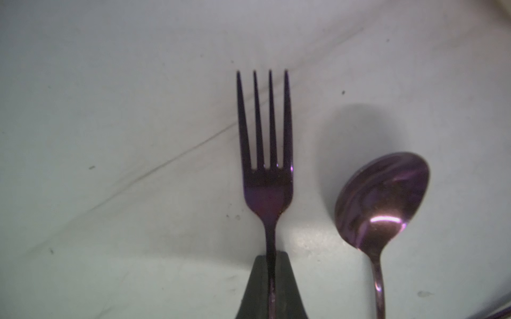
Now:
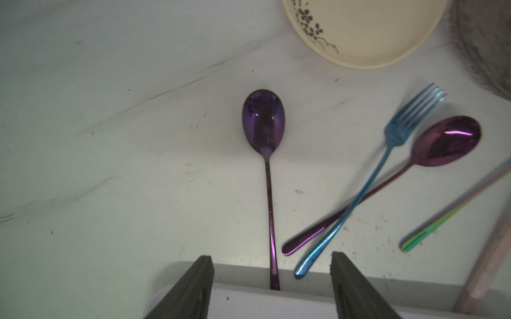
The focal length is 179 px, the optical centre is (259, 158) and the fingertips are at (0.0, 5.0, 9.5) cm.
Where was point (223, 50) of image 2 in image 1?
[277, 52]
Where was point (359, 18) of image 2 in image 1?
out of view
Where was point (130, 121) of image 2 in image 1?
[112, 223]
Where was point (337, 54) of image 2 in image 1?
out of view
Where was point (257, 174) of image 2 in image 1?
[357, 278]
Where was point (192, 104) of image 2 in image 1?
[223, 179]
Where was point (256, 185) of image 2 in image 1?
[353, 294]
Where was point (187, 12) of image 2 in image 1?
out of view
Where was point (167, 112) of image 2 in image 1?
[177, 198]
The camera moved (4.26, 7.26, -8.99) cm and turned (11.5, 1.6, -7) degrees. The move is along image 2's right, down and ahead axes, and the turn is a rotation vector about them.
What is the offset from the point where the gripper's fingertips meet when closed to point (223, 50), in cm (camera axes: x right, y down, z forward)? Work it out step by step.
Match in image 1: (277, 52)
Lens distortion: small
Without the rotation = (277, 52) rotated by (-11.5, -1.6, 7) degrees = (280, 98)
Shift in x = 280 - 223 = 57 px
Pixels from centre = 280 - 259 = 21 px
Depth = (focal length * move right - pixels from centre * move ahead) / shift = (179 * 4.26 - 21 * (-8.99)) / 57 = (762.54 - (-188.79)) / 57 = 951.33 / 57 = 16.7 cm
Right of the camera: about -3.4 cm
Down from the camera: about -9.5 cm
From the fingertips = (right, down, depth) - fingertips = (-3.4, -9.5, 16.7) - (0.0, 5.0, 9.5) = (-3.4, -14.5, 7.2) cm
Between the fingers? no
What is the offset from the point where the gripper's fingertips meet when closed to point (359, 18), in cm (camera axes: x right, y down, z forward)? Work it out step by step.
Match in image 1: out of view, so can't triangulate
Estimated depth: about 16.4 cm
Right of the camera: about 9.2 cm
Down from the camera: about -12.1 cm
From the fingertips = (right, down, depth) - fingertips = (9.2, -12.1, 16.4) - (0.0, 5.0, 9.5) = (9.2, -17.1, 6.9) cm
Between the fingers? no
